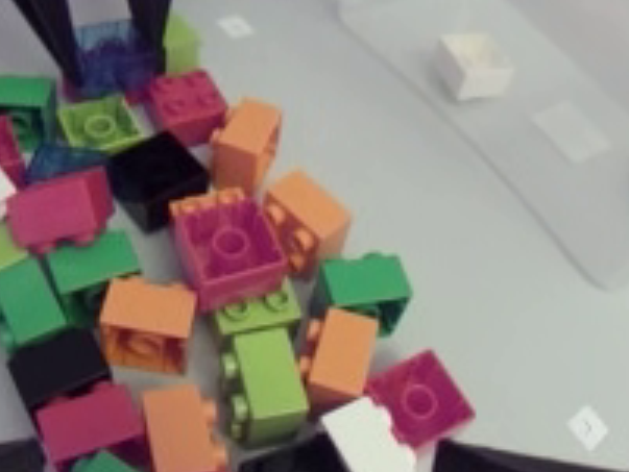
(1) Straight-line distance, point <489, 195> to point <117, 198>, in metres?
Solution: 0.179
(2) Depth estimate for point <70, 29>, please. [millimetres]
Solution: 277
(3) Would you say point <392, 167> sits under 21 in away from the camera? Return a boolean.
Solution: true
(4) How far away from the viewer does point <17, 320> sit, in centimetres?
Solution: 22.9
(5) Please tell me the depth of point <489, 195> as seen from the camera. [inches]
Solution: 13.7
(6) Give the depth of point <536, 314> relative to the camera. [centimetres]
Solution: 30.9
